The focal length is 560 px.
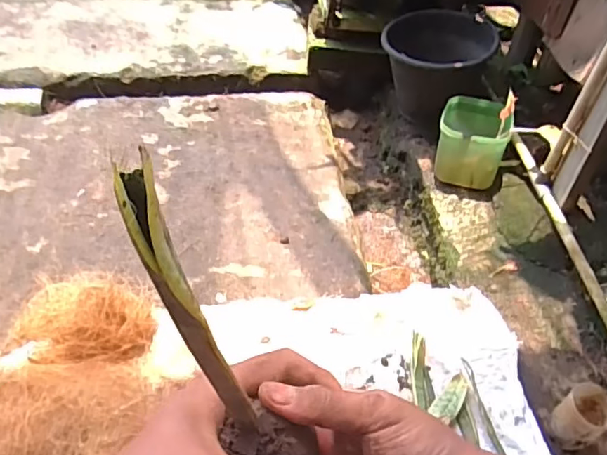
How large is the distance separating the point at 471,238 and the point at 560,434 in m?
0.460

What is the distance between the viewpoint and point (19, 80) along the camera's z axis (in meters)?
1.563

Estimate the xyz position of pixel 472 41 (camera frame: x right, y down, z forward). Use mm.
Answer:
(435, -478, 1402)

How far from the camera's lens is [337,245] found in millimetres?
1142

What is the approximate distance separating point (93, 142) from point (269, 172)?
441mm

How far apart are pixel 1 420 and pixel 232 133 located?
0.834 m

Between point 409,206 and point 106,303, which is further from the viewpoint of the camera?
point 409,206

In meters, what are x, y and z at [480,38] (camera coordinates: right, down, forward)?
(0.452, -0.482, 1.389)

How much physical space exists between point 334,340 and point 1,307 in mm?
588

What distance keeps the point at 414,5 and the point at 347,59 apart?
248 mm

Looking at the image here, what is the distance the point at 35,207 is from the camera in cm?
118.1

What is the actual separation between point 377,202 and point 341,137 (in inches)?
9.98

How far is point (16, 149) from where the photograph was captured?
4.328ft

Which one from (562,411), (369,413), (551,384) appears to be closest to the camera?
(369,413)

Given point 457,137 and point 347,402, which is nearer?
point 347,402

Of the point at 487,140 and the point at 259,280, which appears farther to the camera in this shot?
the point at 487,140

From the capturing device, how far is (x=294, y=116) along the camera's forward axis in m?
1.460

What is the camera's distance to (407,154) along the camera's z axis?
1413mm

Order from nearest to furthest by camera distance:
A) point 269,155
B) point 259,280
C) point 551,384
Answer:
1. point 551,384
2. point 259,280
3. point 269,155

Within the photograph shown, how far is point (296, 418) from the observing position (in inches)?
11.75

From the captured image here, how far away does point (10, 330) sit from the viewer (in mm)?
943

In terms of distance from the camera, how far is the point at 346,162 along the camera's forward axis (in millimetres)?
1552

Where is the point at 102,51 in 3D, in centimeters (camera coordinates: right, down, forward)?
(-58.2, -51.1, 163.7)
